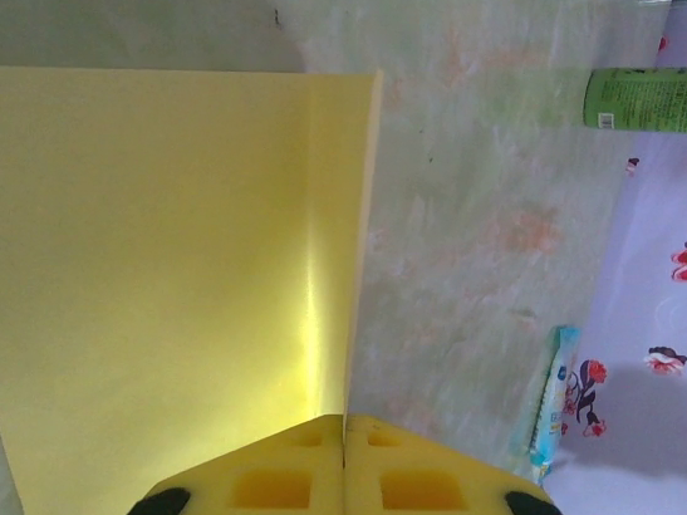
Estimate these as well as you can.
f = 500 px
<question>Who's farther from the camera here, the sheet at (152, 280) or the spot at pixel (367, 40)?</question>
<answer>The spot at pixel (367, 40).</answer>
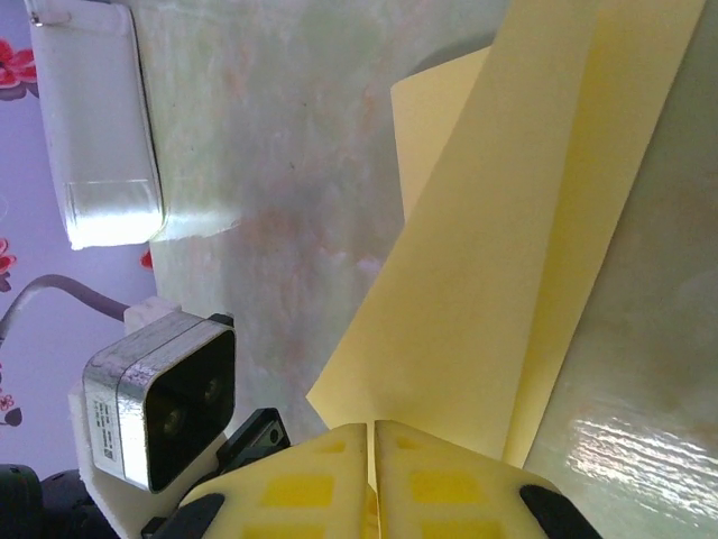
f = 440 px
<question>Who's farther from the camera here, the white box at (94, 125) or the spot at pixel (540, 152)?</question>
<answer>The white box at (94, 125).</answer>
